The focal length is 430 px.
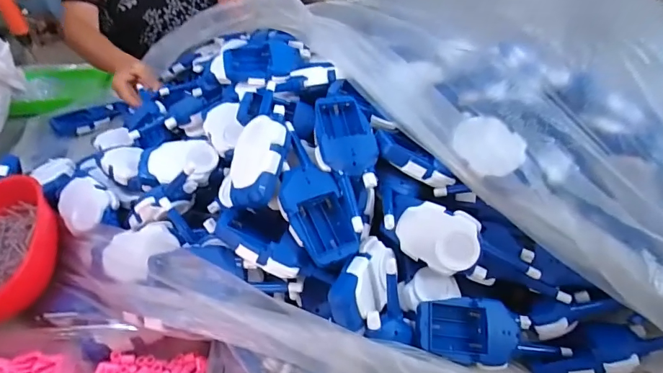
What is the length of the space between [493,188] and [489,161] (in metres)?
0.029

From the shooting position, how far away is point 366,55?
56.5cm

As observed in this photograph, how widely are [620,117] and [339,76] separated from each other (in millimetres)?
352

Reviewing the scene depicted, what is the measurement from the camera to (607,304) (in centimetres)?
44.8

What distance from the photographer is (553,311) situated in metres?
0.462

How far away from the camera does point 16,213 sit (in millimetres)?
586

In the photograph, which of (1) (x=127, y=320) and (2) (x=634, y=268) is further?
(1) (x=127, y=320)

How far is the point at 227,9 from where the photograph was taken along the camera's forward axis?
36.82 inches

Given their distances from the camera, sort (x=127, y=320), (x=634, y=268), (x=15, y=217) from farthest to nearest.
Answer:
(x=15, y=217)
(x=127, y=320)
(x=634, y=268)

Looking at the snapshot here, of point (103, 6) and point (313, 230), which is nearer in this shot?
point (313, 230)

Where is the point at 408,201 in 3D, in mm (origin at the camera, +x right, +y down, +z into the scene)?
(86, 17, 472)

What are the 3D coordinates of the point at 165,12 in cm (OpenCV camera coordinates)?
(-42.6, -44.7, 109.3)

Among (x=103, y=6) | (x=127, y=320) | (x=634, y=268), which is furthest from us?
(x=103, y=6)

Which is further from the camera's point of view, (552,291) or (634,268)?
(552,291)

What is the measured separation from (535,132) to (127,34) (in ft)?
3.376

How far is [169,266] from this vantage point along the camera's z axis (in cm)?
46.3

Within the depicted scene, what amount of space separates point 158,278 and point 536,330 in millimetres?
414

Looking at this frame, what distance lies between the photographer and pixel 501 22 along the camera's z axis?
0.674 meters

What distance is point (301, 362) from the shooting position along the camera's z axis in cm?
41.4

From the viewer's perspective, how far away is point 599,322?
0.463 meters

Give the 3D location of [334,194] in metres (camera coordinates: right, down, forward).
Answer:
(0.003, 0.008, 0.456)

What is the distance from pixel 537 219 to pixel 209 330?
0.353 metres

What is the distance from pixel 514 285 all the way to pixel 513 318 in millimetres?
110
